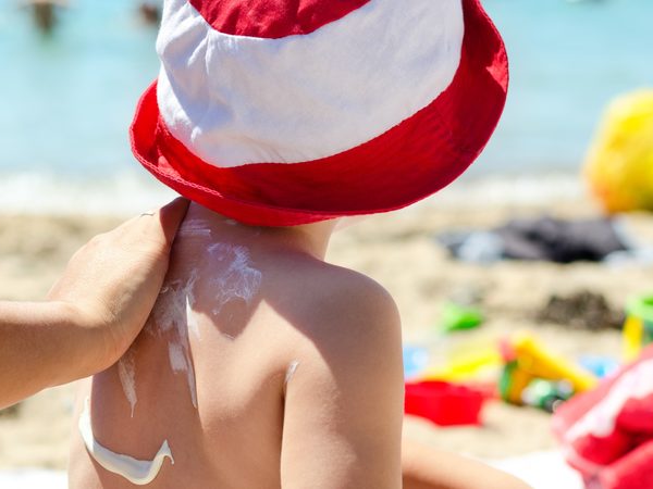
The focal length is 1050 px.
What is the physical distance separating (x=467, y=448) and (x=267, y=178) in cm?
218

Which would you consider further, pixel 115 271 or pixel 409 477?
pixel 409 477

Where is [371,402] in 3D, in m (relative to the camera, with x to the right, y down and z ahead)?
(0.05, 0.18, 1.20)

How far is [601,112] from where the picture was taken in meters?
12.4

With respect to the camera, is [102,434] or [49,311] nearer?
[49,311]

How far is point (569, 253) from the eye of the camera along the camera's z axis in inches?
224

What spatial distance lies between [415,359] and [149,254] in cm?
272

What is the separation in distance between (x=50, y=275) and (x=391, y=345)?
4.30 meters

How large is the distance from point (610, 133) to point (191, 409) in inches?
241

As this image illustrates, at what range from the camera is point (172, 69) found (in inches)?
54.6

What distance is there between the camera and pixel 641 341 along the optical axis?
3652mm

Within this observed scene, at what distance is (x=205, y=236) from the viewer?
1450mm

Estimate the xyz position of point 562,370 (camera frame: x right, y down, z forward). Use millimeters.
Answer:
(805, 430, 3603)

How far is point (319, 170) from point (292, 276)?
0.14 meters

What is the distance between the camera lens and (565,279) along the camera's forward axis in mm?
5292

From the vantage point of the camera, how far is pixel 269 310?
4.25 feet

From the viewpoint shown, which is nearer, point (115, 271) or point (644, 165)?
point (115, 271)

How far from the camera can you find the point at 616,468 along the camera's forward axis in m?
2.23

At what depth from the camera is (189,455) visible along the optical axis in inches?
52.2

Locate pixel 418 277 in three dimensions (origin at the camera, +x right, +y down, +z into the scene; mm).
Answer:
(467, 169, 5335)

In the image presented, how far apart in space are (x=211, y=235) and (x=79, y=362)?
294 millimetres

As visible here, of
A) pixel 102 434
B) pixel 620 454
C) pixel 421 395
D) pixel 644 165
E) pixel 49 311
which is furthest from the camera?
pixel 644 165

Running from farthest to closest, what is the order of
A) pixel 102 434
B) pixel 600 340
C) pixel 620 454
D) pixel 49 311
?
pixel 600 340
pixel 620 454
pixel 102 434
pixel 49 311
